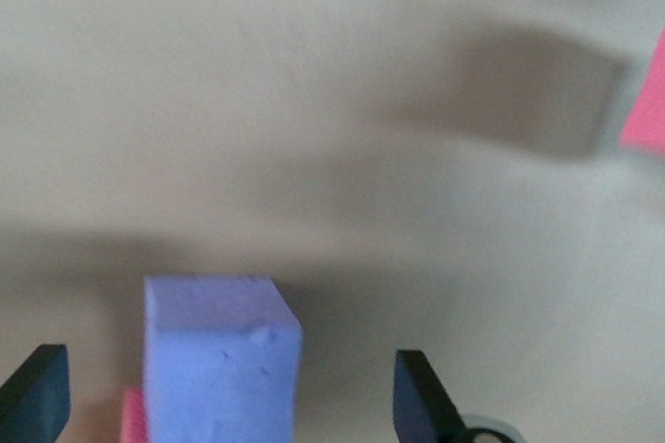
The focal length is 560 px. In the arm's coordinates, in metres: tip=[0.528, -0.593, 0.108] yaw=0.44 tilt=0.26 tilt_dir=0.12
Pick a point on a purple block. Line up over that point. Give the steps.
Purple block: pixel (222, 363)
Where the gripper would land: (191, 259)
Gap right in the image ~ 0.003 m
Gap up in the image ~ -0.019 m
Image right, in the arm's axes = (cos(yaw), sin(yaw)) = (cos(0.44), sin(0.44)) = (0.905, 0.426)
Image up, in the arm's axes = (-sin(yaw), cos(yaw)) = (-0.426, 0.905)
Move = gap right * image right + gap up * image up = 0.003 * (0.905, 0.426) + (-0.019) * (-0.426, 0.905) = (0.011, -0.016) m
Goal = tip + move = (0.528, -0.593) + (0.011, -0.016) = (0.539, -0.609) m
Distance to move = sqrt(0.011**2 + (-0.016)**2) = 0.019 m
Already lined up (within 0.02 m)? 0.019 < 0.02, so yes
